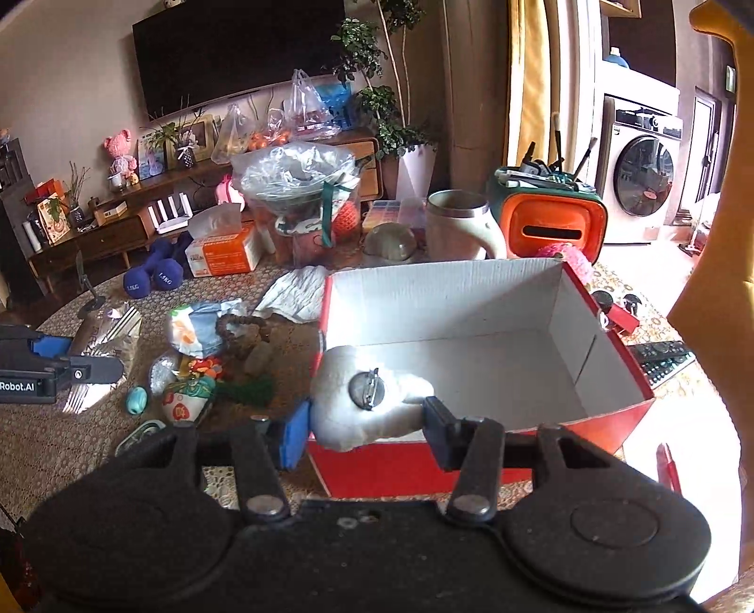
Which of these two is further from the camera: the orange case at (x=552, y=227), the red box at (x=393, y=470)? orange case
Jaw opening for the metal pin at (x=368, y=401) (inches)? 0.5
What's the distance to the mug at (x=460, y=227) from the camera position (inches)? 17.1
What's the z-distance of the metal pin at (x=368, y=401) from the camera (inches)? 5.0
